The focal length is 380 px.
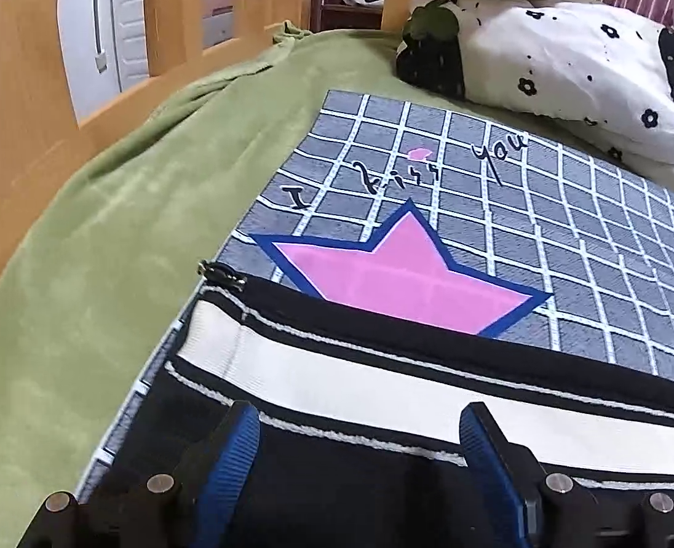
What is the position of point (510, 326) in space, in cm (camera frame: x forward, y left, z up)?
(19.8, -9.9, -2.9)

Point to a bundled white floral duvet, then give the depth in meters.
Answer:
(581, 69), 0.331 meters

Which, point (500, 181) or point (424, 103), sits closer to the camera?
point (500, 181)

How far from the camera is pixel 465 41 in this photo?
409 millimetres

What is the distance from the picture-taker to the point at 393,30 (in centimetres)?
68.5

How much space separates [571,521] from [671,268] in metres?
0.346

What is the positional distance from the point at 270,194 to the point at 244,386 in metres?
0.160

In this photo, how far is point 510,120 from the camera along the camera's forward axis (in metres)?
0.442

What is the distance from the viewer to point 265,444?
0.133 m

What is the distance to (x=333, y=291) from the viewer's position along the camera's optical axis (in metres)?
0.207

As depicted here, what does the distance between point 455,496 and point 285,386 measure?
0.082 meters

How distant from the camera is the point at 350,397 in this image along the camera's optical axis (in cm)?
14.9

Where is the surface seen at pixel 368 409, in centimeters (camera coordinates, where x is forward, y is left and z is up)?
(14.6, -1.2, -5.5)

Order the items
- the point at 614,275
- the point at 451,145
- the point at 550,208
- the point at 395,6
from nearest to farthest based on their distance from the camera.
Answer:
1. the point at 614,275
2. the point at 550,208
3. the point at 451,145
4. the point at 395,6

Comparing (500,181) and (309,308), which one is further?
(500,181)

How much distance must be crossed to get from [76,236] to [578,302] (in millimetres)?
347

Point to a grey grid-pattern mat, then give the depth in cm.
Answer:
(550,229), 27.4 cm

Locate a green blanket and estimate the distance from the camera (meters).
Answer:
(58, 284), 0.192 meters

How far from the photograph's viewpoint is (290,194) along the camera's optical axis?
271mm

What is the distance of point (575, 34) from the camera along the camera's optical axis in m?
0.324
